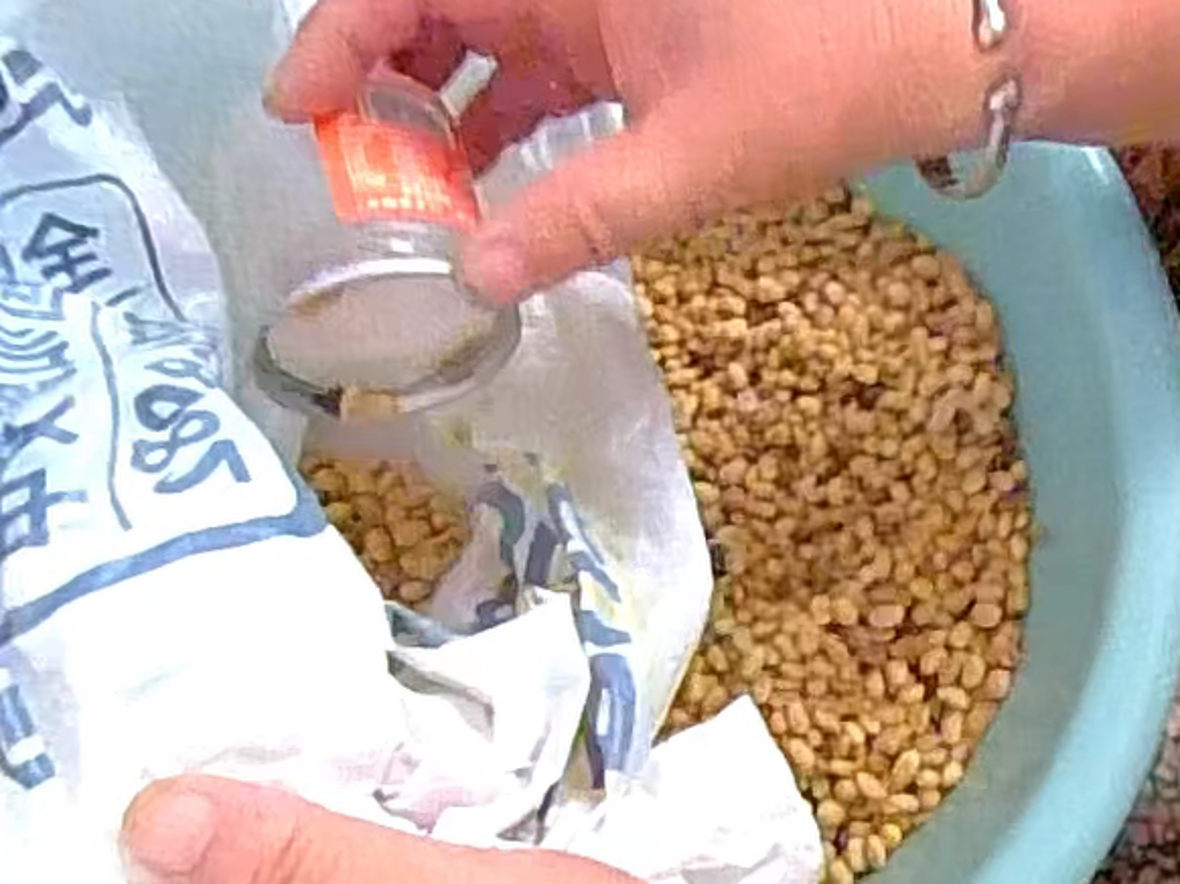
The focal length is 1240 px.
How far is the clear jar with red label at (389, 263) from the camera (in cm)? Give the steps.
Edge pixels: (389, 76), (389, 408)
True span: about 7.1 cm
Span in the image = 408 - 76 = 332 px
Distance from the camera = focal length * true span / span in the image = 1240 * 7.1 / 332 = 26.5 cm
